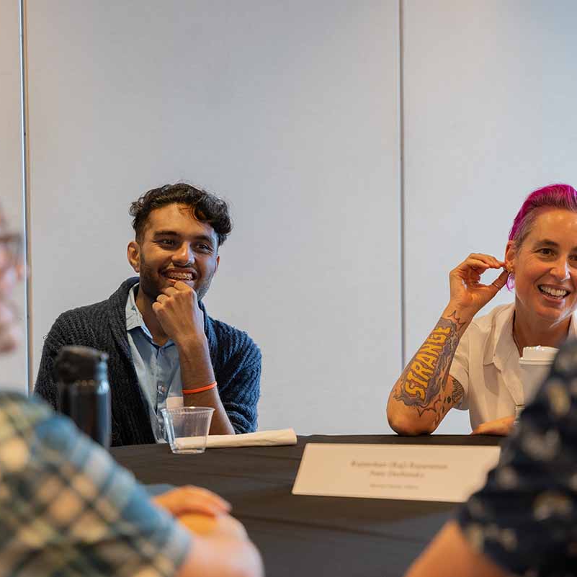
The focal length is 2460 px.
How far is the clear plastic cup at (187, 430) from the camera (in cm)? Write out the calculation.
Edges: (160, 411), (213, 411)
True span ~ 9.5 cm
Span in pixels = 213 - 160 = 53 px
Depth = focal length * true span / span in pixels = 2460 * 9.5 / 53 = 440.9 cm
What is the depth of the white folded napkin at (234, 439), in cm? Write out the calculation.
Edges: (171, 447), (297, 436)
True span ~ 22.9 cm
Span in pixels = sqrt((297 - 171)**2 + (447 - 436)**2) = 126 px
Depth = focal length * true span / span in pixels = 2460 * 22.9 / 126 = 447.1 cm
